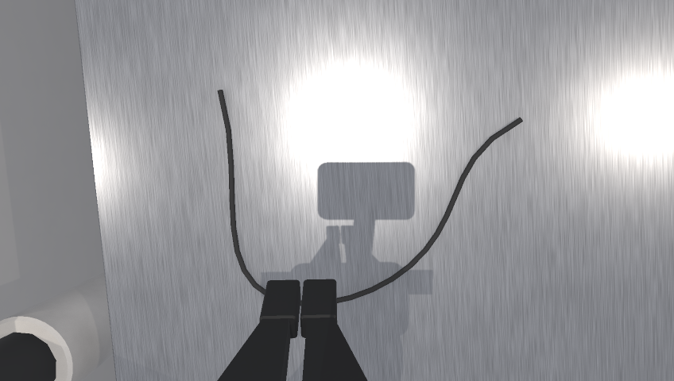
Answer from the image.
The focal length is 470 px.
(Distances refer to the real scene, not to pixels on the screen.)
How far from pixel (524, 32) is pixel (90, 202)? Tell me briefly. They're about 81.3 centimeters apart.
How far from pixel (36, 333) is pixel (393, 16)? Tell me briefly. They're about 42.0 centimeters apart.
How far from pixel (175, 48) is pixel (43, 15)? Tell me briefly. They're about 54.2 centimeters apart.
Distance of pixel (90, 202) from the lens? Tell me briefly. 89.3 centimeters or so.
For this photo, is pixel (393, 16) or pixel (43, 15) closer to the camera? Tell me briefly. Should be pixel (393, 16).
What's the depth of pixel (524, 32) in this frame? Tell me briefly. Approximately 40.0 centimeters.
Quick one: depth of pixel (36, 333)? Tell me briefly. About 41.9 centimeters.
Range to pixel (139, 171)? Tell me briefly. 42.3 centimeters, roughly.
